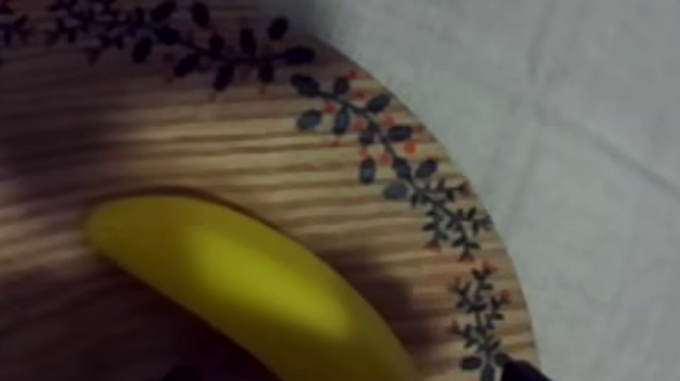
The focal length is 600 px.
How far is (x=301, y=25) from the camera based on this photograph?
19.4cm

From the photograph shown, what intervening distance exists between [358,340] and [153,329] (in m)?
0.062

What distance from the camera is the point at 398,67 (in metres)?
0.204

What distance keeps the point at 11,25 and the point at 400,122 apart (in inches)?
4.93

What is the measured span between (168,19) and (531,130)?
0.137 m

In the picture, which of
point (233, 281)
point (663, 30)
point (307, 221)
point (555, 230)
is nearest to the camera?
point (233, 281)

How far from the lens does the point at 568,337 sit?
0.222 metres

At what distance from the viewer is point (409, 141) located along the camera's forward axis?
189 millimetres

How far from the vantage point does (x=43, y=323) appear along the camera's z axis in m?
0.160

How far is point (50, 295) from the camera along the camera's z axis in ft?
0.528

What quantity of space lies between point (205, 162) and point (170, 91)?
0.078 feet

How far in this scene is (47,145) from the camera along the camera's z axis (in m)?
0.161

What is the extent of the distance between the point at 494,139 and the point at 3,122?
0.547 feet

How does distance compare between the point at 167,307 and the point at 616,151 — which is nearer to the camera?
the point at 167,307

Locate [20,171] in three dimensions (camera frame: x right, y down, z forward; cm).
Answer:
(-9.4, -0.7, 15.9)

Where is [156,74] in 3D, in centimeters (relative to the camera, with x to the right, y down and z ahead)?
(-5.4, -3.5, 17.0)

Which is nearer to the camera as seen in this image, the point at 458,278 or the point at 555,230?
the point at 458,278

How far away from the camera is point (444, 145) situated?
20.8 centimetres

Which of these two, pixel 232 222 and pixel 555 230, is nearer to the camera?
pixel 232 222

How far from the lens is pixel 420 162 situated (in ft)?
0.624

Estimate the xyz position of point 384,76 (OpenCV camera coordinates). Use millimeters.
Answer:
(15, -39, 202)

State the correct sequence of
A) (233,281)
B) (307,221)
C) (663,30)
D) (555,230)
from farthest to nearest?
(663,30)
(555,230)
(307,221)
(233,281)

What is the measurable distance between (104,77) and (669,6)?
0.846ft
